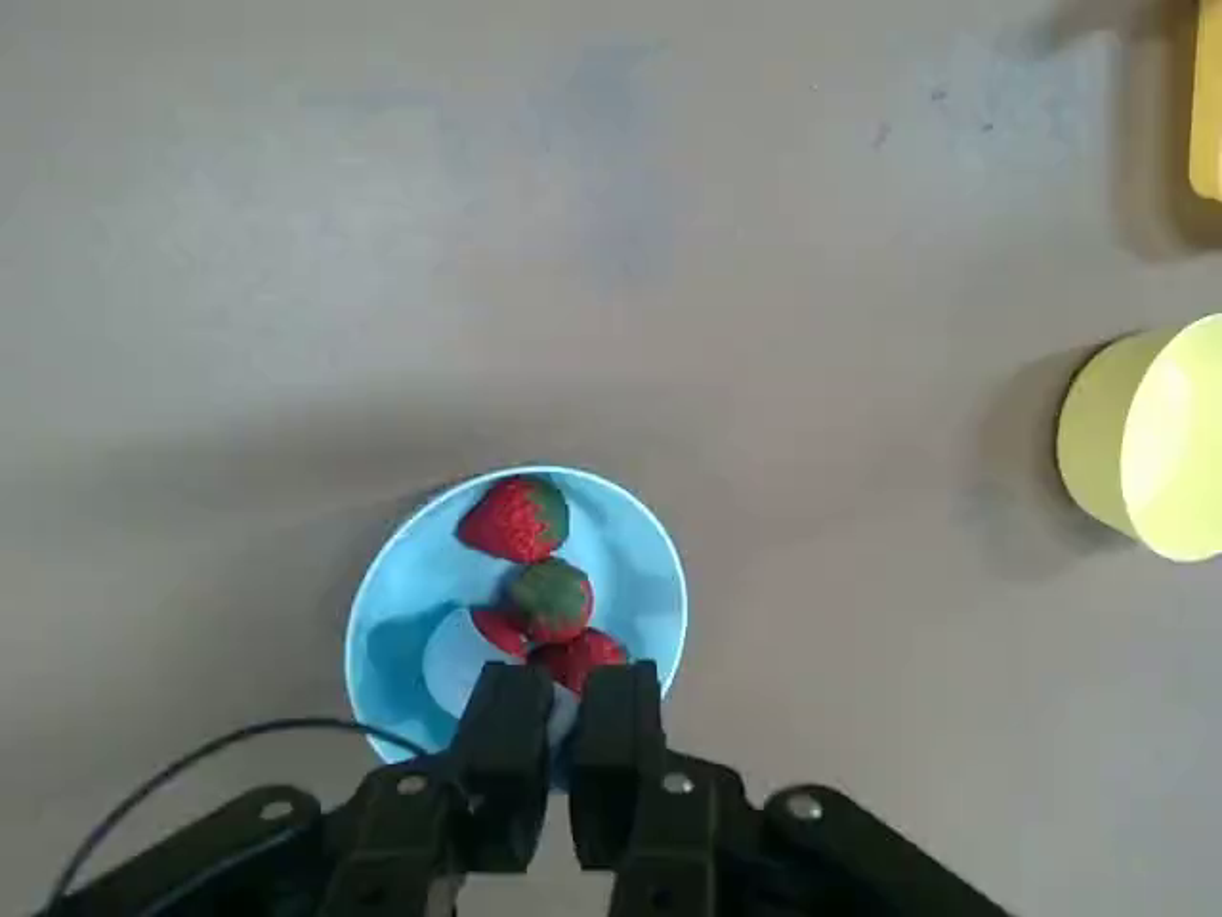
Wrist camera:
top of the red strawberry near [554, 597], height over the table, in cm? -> 4.1 centimeters
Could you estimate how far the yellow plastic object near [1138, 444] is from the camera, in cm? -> 38.8 centimeters
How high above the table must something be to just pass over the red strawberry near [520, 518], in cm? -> 3.9 centimeters
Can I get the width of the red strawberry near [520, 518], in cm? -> 3.1 centimeters
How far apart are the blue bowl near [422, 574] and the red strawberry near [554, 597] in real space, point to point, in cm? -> 5.1 centimeters
